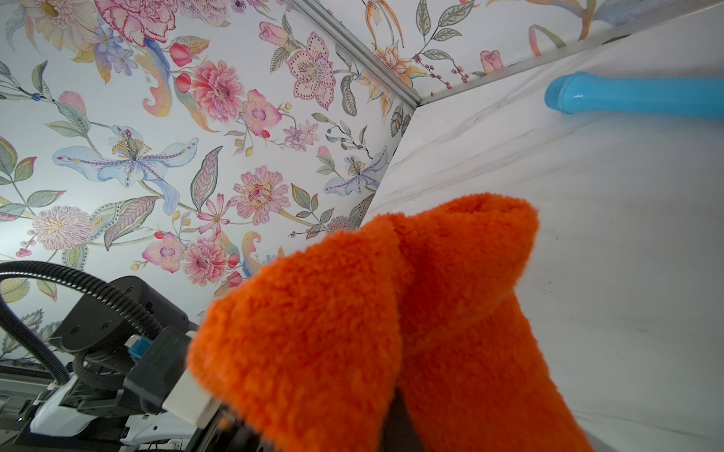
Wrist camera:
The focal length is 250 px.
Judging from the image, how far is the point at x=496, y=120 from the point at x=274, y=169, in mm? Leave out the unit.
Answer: 547
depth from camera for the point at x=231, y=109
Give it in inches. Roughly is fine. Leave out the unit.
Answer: 25
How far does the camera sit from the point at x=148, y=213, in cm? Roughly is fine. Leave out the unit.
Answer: 62
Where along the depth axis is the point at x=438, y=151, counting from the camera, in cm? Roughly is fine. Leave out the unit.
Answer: 59
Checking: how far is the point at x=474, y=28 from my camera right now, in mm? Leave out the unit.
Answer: 501
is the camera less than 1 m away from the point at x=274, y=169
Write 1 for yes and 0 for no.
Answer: 1
